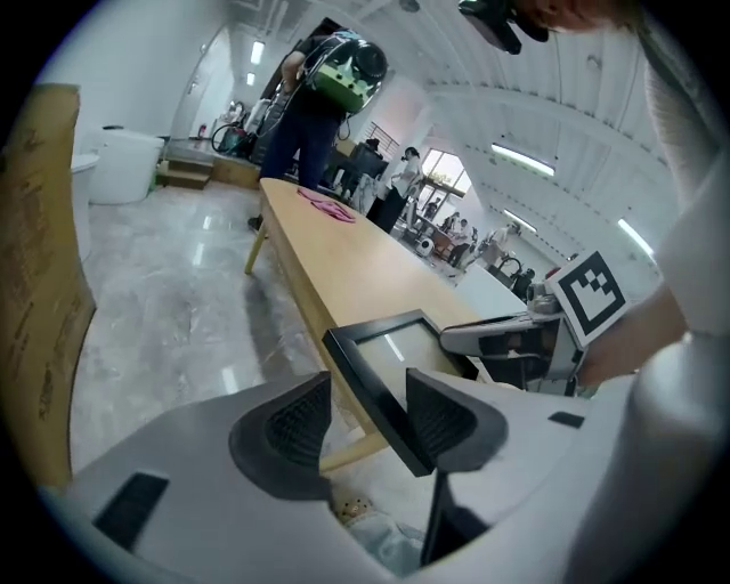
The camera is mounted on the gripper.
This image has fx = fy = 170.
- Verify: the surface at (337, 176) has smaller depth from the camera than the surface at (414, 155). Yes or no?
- no
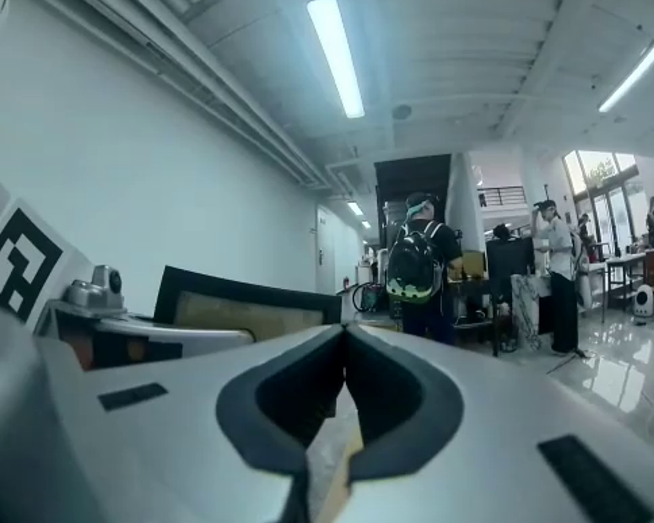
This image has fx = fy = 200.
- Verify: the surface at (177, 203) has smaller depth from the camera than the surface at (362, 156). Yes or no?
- yes
